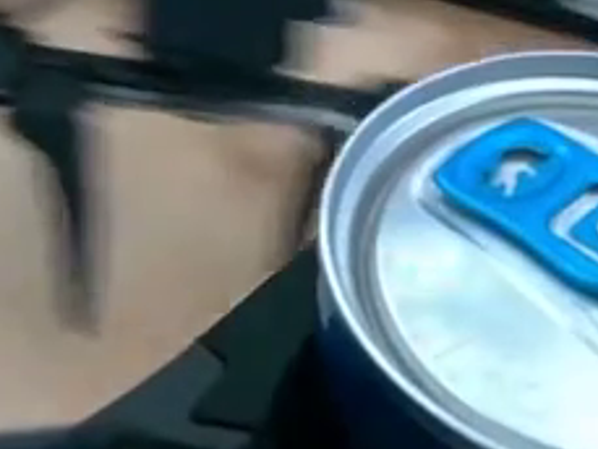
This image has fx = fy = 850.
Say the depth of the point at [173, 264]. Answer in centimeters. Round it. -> Depth: 38 cm.
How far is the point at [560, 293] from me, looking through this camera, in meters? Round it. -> About 0.07 m.
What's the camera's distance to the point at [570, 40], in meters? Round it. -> Around 0.54 m.
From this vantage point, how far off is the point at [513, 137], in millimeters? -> It's roughly 84 mm from the lens.
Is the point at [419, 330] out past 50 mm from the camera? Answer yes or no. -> Yes
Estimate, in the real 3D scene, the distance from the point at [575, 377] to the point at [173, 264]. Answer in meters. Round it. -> It comes to 0.32 m.
